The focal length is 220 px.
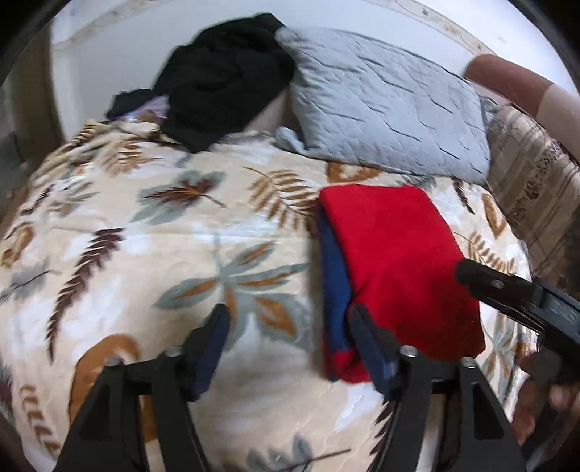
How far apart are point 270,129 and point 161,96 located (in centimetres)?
42.3

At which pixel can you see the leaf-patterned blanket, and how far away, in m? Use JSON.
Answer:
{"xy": [144, 254], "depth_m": 0.227}

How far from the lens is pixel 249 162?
1.217 ft

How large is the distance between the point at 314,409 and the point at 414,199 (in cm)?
29.5

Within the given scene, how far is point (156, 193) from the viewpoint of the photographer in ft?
0.99

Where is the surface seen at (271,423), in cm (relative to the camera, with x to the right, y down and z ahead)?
(-1.5, 14.2, 14.1)

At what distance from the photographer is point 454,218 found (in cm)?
34.9

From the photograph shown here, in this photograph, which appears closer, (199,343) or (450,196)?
(199,343)

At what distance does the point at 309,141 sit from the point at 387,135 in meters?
0.15

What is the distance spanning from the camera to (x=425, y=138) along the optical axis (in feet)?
1.18

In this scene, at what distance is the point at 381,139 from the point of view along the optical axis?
0.35m

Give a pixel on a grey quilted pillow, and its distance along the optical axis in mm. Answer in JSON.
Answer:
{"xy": [388, 105], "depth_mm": 342}

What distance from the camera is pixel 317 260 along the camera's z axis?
258 mm

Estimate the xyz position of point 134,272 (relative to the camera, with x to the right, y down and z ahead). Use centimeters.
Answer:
(-17.7, 2.6, 21.0)

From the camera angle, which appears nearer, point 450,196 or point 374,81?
point 374,81

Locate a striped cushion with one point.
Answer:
[536,189]

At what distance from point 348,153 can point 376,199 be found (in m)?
0.14

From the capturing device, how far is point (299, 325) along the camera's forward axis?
0.21 m

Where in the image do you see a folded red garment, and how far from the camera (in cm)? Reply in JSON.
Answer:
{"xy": [394, 264], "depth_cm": 20.4}

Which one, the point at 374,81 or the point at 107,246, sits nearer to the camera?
the point at 107,246

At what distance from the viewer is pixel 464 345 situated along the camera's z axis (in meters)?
0.15
